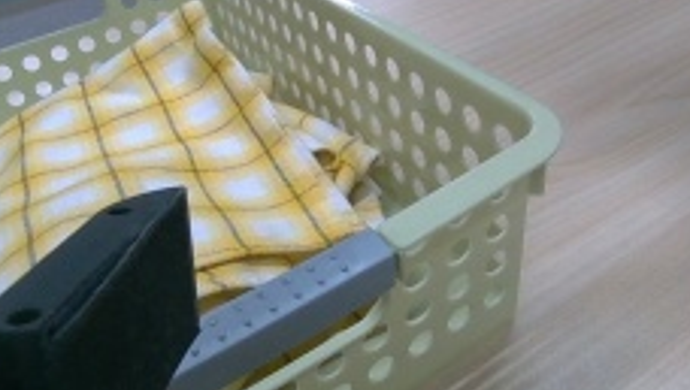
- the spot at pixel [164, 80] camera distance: 12.2 inches
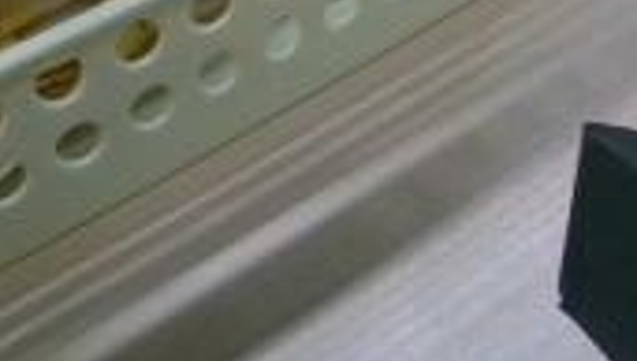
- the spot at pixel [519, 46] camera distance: 7.3 inches
